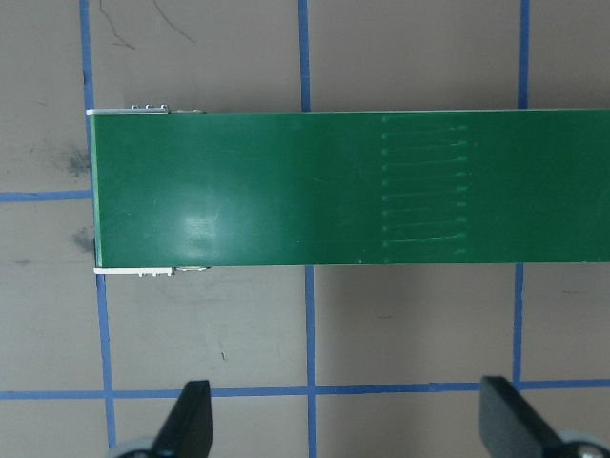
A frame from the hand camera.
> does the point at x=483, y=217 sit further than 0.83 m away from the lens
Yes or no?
no
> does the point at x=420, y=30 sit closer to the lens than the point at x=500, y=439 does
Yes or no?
no
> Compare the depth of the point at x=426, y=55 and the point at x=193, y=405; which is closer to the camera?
The closer one is the point at x=193, y=405.
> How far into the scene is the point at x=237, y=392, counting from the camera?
It's 0.521 m away.
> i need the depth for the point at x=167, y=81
Looks like 0.493 m.
